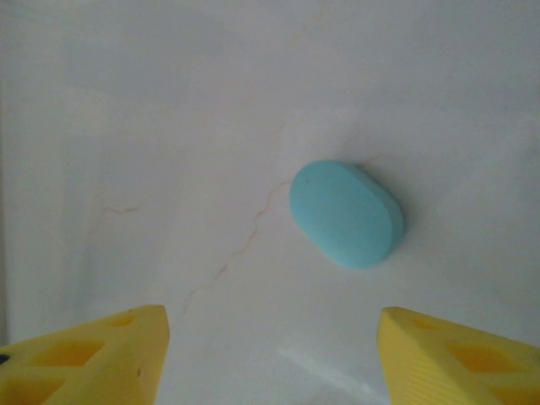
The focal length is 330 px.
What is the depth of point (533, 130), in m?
0.13
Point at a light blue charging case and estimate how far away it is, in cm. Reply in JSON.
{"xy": [347, 213], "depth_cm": 15.2}
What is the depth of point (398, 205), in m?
0.16
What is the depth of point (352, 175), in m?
0.15
